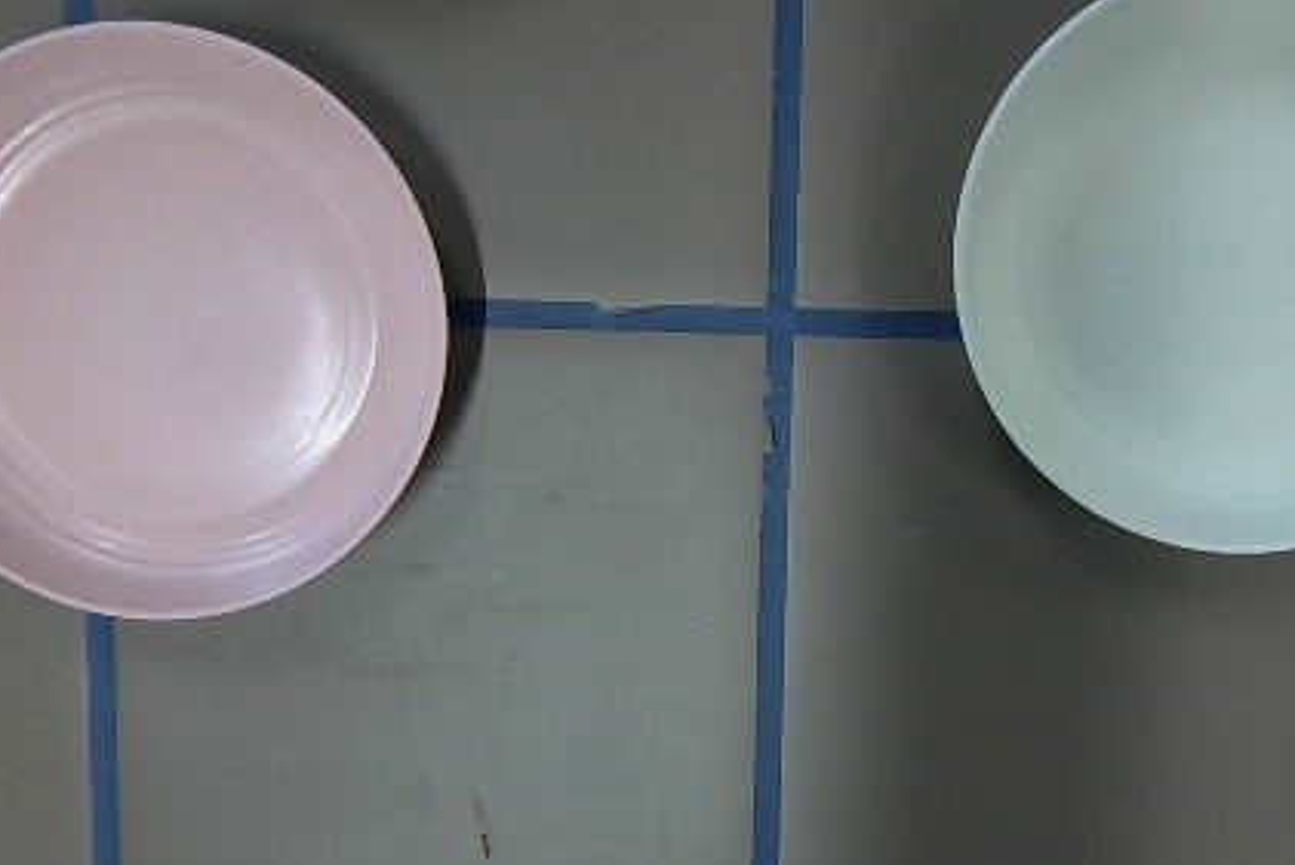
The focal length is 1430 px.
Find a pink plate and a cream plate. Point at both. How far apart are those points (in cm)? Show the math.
Pink plate: pixel (149, 318), depth ≈ 50.0 cm
Cream plate: pixel (1256, 253), depth ≈ 49.9 cm
Difference in the image plane ≈ 38.8 cm
Depth difference = 50.0 - 49.9 = 0.1 cm
Distance = sqrt(difference in the image plane^2 + depth difference^2) = sqrt(38.8^2 + 0.1^2) = 38.8 cm
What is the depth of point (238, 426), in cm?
50.5
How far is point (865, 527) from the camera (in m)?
0.514
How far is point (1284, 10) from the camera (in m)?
0.478
